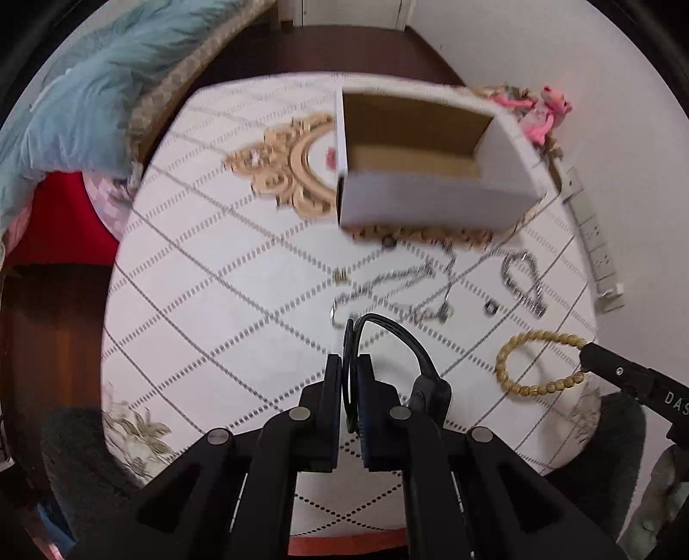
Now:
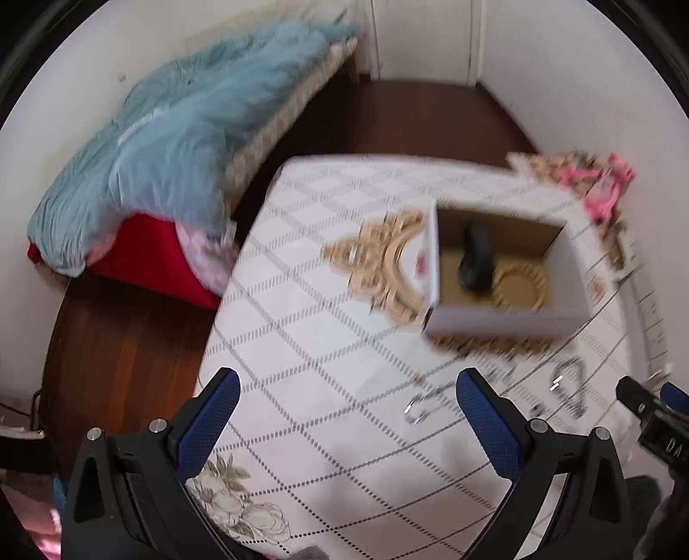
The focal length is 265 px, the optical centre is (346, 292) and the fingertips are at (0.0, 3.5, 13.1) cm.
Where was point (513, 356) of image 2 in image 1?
[450, 246]
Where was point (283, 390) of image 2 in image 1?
[187, 315]
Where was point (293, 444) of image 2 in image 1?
[207, 378]
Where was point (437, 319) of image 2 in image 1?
[352, 201]
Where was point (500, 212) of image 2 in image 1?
[417, 98]
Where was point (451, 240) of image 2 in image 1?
[368, 136]
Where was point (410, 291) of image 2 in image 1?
[320, 184]
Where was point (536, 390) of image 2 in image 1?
[484, 286]
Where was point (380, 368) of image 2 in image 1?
[293, 269]
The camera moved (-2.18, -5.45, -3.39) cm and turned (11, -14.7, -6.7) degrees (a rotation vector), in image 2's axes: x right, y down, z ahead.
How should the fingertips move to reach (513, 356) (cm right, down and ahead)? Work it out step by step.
Match in image 1: (450, 246)
Lens distortion: too large to triangulate
Estimated depth ~ 23.8 cm
Right of the camera ~ 18.0 cm
Down from the camera ~ 6.9 cm
From the fingertips = (right, down, depth) - fingertips = (18.0, 6.9, 23.8) - (0.0, 3.5, 13.1) = (18.0, 3.4, 10.7) cm
Is that point where the fingertips would close? no
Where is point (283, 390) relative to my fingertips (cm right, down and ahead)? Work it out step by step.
Match in image 1: (187, 315)
Lens distortion: too large to triangulate
Estimated depth ~ 25.4 cm
Right of the camera ~ -6.4 cm
Down from the camera ~ 10.1 cm
From the fingertips = (right, down, depth) - fingertips = (-6.4, 10.1, 25.4) - (0.0, 3.5, 13.1) = (-6.4, 6.6, 12.3) cm
Is that point where the fingertips would close? no
